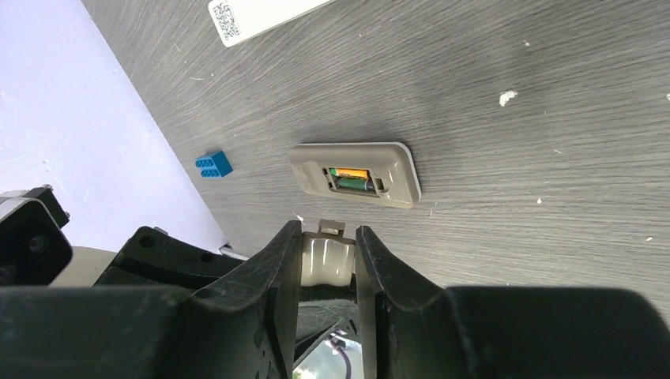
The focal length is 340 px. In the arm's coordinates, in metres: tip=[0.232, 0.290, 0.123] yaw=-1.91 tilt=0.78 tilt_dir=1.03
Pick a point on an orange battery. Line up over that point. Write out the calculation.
Orange battery: pixel (348, 173)
Spot straight below the gripper: (329, 229)
Error right in the picture ≈ -0.066 m, after correcting for the viewing angle (in raw pixels, the point is right of the landing spot)
Error up in the picture ≈ -0.056 m, after correcting for the viewing angle (in raw pixels, the point is above the landing spot)
Picture right, in the arm's axes = (cos(yaw), sin(yaw)) = (cos(-1.91), sin(-1.91)) = (-0.333, -0.943)
Picture up, in the arm's axes = (-sin(yaw), cos(yaw)) = (0.943, -0.333)
Move = error right · picture right + error up · picture up = -0.066 · (-0.333, -0.943) + (-0.056) · (0.943, -0.333) = (-0.031, 0.081) m
Goal = tip + move = (0.232, 0.290) + (-0.031, 0.081) = (0.201, 0.371) m
Length of the move = √((-0.031)² + 0.081²) = 0.087 m
Lined up to begin with (within 0.02 m)? 0.087 ≥ 0.02, so no
